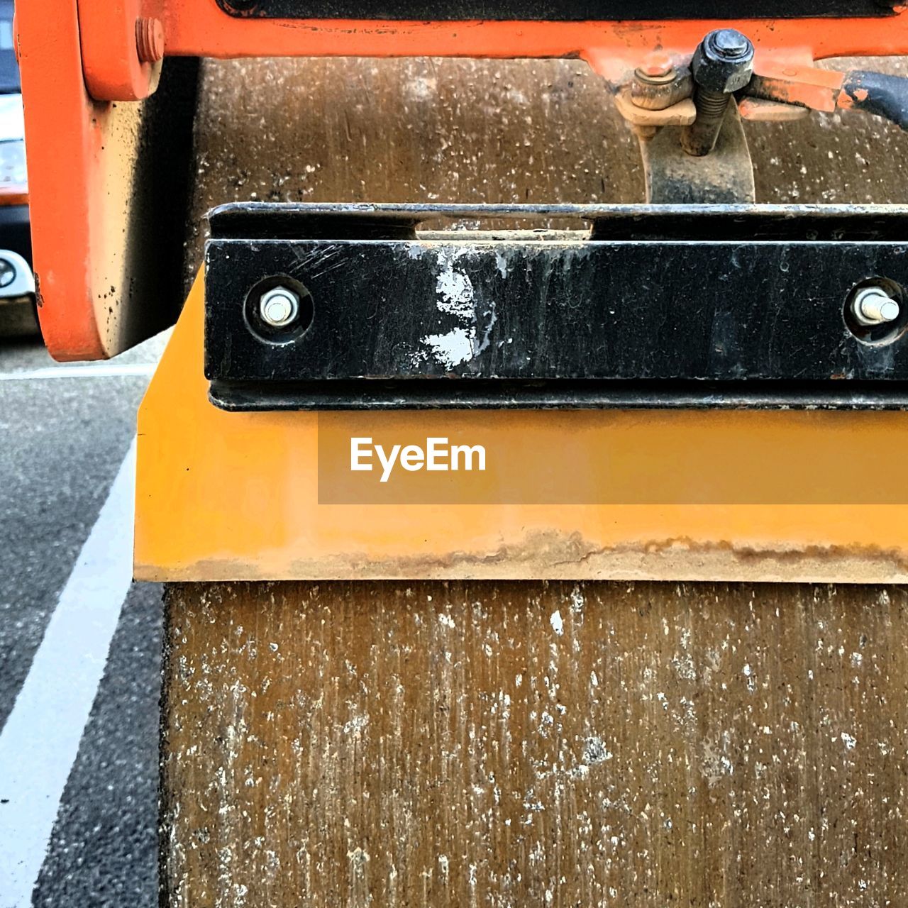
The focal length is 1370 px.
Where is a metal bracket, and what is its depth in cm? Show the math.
Position in the image: (699, 171)
Opposite edges: (644, 172), (753, 164)
Apparent size = √((753 - 644)² + (172 - 164)²) = 109 px
Actual size ≈ 5.5 cm
Depth = focal length × actual size / apparent size = 1370 × 5.5 / 109 = 69.1 cm
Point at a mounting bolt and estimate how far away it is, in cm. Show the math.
Position in the image: (716, 85)
Opposite edges: (694, 156), (733, 29)
Apparent size = √((733 - 694)² + (156 - 29)²) = 133 px
Actual size ≈ 6.1 cm
Depth = focal length × actual size / apparent size = 1370 × 6.1 / 133 = 62.8 cm
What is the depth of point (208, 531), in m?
0.689
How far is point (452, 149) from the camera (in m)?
0.779
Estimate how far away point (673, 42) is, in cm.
68.1
